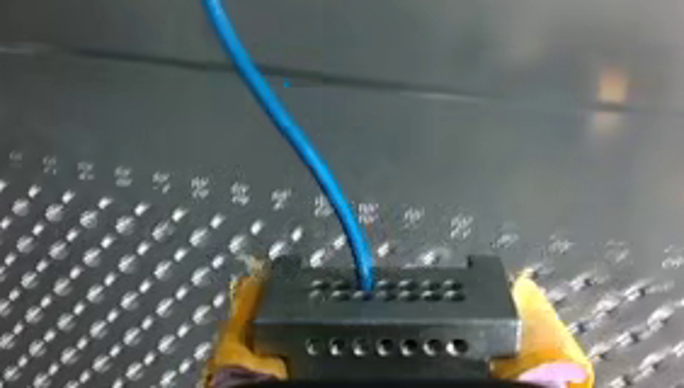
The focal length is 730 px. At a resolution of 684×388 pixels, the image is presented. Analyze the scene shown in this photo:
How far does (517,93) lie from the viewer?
27.0 cm

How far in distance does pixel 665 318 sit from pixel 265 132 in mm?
177

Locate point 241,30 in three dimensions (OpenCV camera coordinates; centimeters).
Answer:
(-4.1, -6.7, 30.3)

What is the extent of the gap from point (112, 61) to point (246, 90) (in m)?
0.065

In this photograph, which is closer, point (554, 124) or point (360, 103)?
point (554, 124)

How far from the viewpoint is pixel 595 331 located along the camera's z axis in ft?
0.935

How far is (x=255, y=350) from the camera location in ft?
0.378

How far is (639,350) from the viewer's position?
281 millimetres

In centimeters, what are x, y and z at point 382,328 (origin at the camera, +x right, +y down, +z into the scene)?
(0.6, 2.1, 11.2)

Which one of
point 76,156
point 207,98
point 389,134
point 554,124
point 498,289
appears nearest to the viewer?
point 498,289

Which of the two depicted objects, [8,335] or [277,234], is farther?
[8,335]

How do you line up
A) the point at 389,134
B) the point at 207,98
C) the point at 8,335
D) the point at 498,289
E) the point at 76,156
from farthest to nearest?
the point at 8,335 > the point at 76,156 > the point at 207,98 > the point at 389,134 > the point at 498,289

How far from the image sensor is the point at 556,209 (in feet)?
0.908

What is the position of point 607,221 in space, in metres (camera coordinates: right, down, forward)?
(0.100, 0.011, 0.271)

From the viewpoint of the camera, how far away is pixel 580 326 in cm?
28.7

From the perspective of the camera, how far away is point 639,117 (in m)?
0.257

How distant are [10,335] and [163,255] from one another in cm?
11.7

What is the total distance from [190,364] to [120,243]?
0.069 metres

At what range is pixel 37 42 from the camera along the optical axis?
34.1cm

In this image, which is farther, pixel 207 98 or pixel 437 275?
pixel 207 98

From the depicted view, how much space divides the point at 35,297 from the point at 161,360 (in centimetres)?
7.6

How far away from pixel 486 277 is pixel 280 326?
3.6 cm

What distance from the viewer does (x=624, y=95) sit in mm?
257
